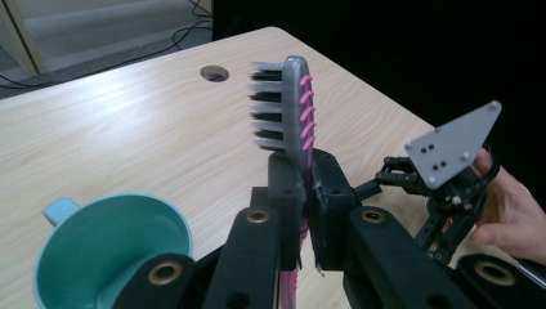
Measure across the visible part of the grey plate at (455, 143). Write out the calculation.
True span ≈ 4.1 cm
Edges: (450, 121), (471, 162)
Apparent span = √((471 - 450)² + (162 - 121)²) = 46 px
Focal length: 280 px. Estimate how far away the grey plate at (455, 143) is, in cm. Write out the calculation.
Depth = focal length · true span / apparent span = 280 · 4.1 / 46 = 25.0 cm
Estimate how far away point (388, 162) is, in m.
0.347
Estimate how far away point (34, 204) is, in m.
0.278
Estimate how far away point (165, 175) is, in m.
0.332
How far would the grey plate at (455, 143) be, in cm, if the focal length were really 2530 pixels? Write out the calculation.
Depth = focal length · true span / apparent span = 2530 · 4.1 / 46 = 225.5 cm
